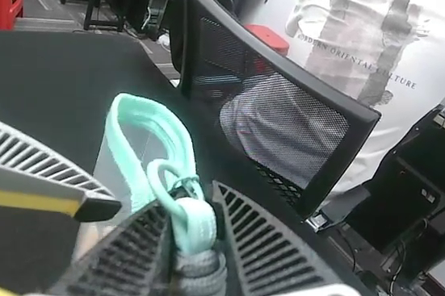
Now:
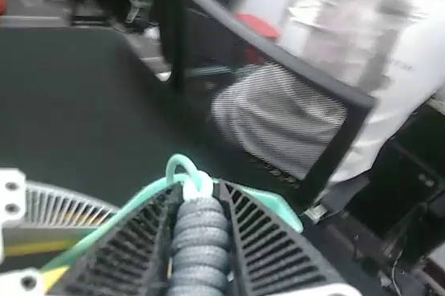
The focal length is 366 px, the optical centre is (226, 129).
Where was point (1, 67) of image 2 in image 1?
[25, 68]
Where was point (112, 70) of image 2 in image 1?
[127, 75]
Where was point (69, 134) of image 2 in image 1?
[86, 133]
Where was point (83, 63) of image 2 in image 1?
[100, 67]
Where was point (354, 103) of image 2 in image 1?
[357, 116]
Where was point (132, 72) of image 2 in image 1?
[146, 77]
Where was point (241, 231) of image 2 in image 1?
on the gripper
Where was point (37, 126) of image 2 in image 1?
[56, 124]
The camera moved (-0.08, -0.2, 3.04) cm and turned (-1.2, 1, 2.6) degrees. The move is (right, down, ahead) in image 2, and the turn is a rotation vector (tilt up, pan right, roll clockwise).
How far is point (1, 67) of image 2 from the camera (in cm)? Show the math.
In image 1: (25, 68)
Lens distortion: small
With the camera's turn undone = (25, 68) rotated by (1.2, -1, -2.6) degrees = (13, 69)
Shift in x = 13 − 1 = 12 px
Pixels from centre = 13 − 226 = -213 px
Depth = (focal length × move right − pixels from centre × move ahead) / shift = (366 × (-0.08) − (-213) × 3.04) / 12 = (-29.28 − (-647.52)) / 12 = 618.24 / 12 = 51.5 cm
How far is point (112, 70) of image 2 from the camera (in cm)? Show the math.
In image 1: (127, 75)
Lens distortion: small
With the camera's turn undone = (127, 75) rotated by (1.2, -1, -2.6) degrees = (117, 72)
Shift in x = 117 − 112 = 5 px, too small to triangulate
Estimated depth ≈ 60.6 cm
